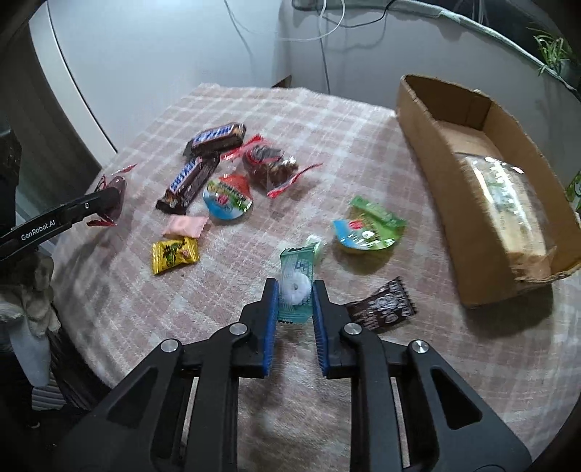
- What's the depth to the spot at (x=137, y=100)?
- 11.2 inches
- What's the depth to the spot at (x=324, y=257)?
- 6.2 inches
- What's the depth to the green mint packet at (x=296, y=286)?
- 4.6 inches
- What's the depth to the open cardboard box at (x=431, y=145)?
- 6.1 inches
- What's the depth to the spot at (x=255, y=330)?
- 3.1 inches
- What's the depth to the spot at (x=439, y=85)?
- 7.8 inches
